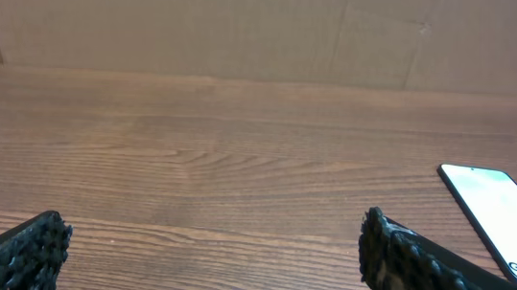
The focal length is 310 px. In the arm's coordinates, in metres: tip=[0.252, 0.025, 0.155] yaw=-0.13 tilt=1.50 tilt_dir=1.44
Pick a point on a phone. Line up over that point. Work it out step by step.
Phone: pixel (488, 194)
Where the gripper would land: below the picture
Error right in the picture ≈ 0.306 m
Error up in the picture ≈ 0.186 m
Picture right, in the arm's axes = (cos(yaw), sin(yaw)) = (cos(-0.13), sin(-0.13)) = (0.992, -0.130)
Picture up, in the arm's axes = (-sin(yaw), cos(yaw)) = (0.130, 0.992)
Move = error right × picture right + error up × picture up = 0.306 × (0.992, -0.130) + 0.186 × (0.130, 0.992) = (0.328, 0.145) m
New position = tip + move = (0.252, 0.025) + (0.328, 0.145) = (0.580, 0.170) m
Distance to move = √(0.328² + 0.145²) = 0.359 m
Lined up to begin with (within 0.02 m)? 0.359 ≥ 0.02, so no
